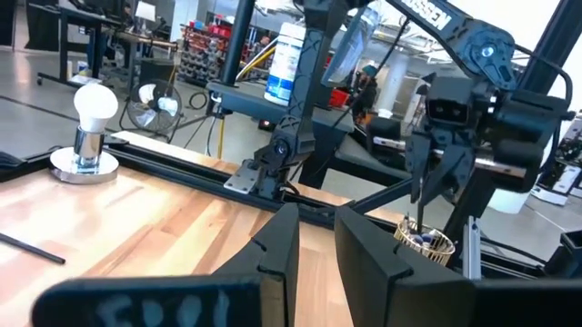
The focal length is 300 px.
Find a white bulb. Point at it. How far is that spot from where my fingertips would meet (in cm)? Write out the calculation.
Where the fingertips would meet: pixel (320, 217), depth ≈ 11.0 cm
White bulb: pixel (95, 103), depth ≈ 45.4 cm
Forward = object depth - fingertip depth = 45.4 - 11.0 = 34.4 cm
Right of the fingertips ≈ -31.7 cm
Down from the fingertips ≈ -11.7 cm
Total distance = √(forward² + right² + down²) = √(34.4² + (-31.7)² + (-11.7)²) = 48.2 cm
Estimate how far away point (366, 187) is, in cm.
88.0
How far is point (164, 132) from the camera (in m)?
3.005
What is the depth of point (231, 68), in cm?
91.9
